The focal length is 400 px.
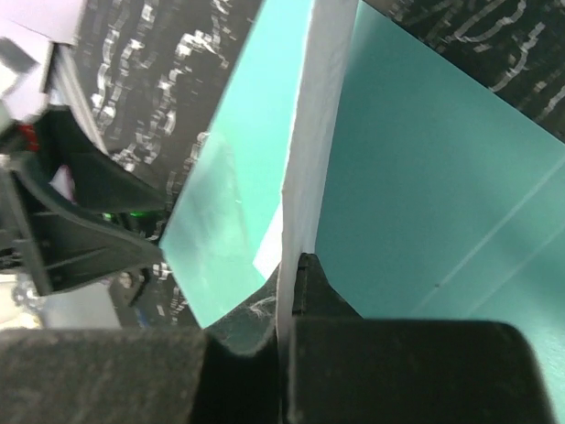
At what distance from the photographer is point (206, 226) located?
373 millimetres

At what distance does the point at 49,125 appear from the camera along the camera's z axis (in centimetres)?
34.5

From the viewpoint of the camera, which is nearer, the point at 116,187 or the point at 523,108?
the point at 523,108

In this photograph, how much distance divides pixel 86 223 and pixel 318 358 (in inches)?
11.30

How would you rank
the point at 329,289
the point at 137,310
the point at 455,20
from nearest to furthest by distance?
the point at 329,289 → the point at 455,20 → the point at 137,310

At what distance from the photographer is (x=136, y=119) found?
46.4cm

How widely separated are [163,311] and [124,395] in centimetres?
44.7

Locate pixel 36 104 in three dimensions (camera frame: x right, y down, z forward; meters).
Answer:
(-0.414, -0.181, 0.707)

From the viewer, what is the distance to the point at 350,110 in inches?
9.73

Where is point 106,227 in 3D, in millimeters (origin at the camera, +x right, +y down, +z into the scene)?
(-124, 11, 293)

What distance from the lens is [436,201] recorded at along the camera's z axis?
0.687 feet

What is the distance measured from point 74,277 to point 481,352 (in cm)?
32.1

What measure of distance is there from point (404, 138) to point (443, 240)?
0.061 metres

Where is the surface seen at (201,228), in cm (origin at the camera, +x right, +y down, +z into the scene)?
(-7.4, 1.5, 37.8)

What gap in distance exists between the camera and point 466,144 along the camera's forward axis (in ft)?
0.643

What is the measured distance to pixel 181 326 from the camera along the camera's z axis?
42.1cm

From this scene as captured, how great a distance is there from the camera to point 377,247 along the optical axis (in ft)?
0.782

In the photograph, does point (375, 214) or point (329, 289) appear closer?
point (329, 289)

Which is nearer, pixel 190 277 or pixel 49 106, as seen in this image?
pixel 49 106

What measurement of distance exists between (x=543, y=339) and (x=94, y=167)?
36.3 cm

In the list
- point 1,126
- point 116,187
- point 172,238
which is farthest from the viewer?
point 172,238

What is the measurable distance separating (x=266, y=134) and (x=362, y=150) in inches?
3.56

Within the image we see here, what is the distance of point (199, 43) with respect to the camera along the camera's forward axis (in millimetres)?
367
